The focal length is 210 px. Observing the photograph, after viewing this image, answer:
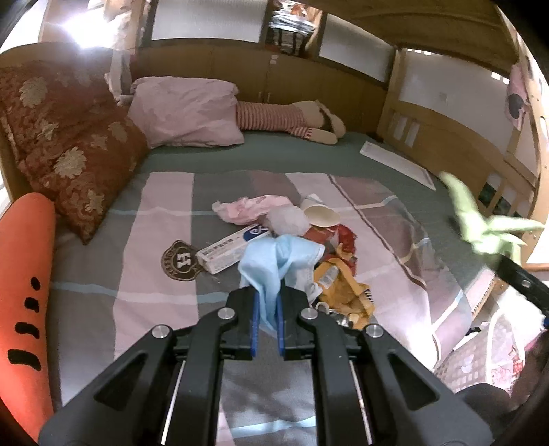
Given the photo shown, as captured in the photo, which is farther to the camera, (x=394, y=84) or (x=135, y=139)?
(x=394, y=84)

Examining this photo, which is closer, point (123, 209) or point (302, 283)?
point (302, 283)

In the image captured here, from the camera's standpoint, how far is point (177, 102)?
695mm

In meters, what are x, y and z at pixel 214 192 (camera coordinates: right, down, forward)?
(-0.127, -0.071, 0.501)

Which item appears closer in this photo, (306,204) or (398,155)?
(306,204)

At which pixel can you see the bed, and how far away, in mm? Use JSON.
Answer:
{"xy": [154, 191], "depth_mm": 461}

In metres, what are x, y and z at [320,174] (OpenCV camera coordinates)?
(0.182, -0.159, 0.678)

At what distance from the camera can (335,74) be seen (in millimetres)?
1188

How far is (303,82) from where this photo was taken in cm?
118.5

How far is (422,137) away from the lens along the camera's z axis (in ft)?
3.730

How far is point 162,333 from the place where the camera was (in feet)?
0.207

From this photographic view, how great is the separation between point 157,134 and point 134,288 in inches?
23.46

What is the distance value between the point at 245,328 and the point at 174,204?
16.61 inches

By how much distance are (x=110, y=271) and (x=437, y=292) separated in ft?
2.153

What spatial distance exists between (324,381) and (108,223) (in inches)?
18.23

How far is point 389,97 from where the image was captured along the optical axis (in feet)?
4.366

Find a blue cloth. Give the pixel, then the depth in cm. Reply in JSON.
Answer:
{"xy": [278, 264], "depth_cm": 10.3}

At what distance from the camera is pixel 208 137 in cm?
71.2

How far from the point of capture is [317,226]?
0.422 metres
